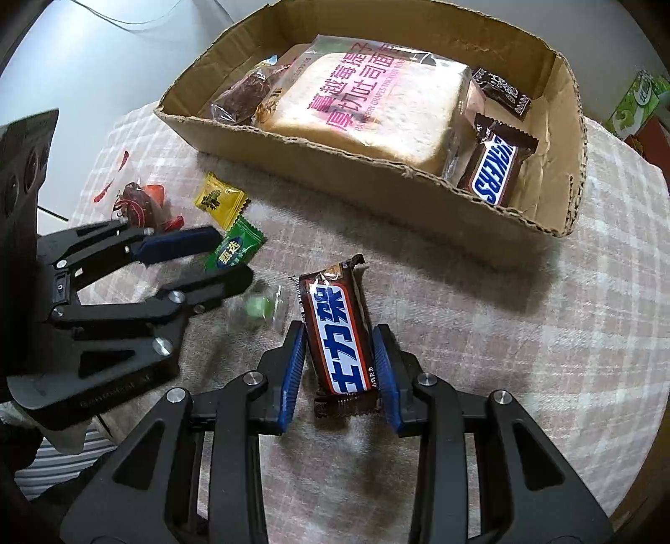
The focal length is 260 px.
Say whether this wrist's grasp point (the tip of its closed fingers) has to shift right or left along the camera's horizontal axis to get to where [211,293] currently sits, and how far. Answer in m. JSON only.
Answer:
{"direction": "left", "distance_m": 0.061}

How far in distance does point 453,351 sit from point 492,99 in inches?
6.93

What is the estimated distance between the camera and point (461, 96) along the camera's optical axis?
107 millimetres

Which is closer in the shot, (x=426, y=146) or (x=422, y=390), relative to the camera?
(x=422, y=390)

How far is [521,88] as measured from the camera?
128 mm

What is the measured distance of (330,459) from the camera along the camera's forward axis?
11.3cm

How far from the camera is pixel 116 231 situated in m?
0.116

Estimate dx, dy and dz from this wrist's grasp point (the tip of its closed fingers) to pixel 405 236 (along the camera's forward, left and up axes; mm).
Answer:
(7, -37, 52)

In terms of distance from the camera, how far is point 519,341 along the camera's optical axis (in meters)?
0.109

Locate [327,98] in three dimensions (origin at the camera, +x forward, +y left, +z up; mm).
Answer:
(119, 5, 90)

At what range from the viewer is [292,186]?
0.518ft

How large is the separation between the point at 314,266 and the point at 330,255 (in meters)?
0.011

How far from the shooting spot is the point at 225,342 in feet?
0.469

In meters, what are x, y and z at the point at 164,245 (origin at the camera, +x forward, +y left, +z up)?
(0.127, 0.100, 0.011)

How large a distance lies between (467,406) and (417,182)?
0.243ft

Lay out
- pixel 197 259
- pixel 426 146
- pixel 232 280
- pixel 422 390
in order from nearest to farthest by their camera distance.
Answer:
pixel 422 390 → pixel 426 146 → pixel 232 280 → pixel 197 259

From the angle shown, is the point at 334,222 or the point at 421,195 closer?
the point at 421,195

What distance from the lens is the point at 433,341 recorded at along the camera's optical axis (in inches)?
4.75

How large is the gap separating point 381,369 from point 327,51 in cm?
17.8

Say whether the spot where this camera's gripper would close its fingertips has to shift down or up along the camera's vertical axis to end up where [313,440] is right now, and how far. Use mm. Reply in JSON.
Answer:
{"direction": "down", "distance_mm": 60}

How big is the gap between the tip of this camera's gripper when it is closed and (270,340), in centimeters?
3.9

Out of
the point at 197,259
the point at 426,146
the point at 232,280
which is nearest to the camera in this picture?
the point at 426,146

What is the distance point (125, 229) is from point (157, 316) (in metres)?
0.083

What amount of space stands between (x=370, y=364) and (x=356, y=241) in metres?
0.066

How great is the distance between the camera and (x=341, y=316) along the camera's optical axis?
11.2cm

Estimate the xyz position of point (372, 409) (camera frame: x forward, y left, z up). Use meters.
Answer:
(0.105, -0.017, -0.067)

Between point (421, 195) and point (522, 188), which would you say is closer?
point (421, 195)
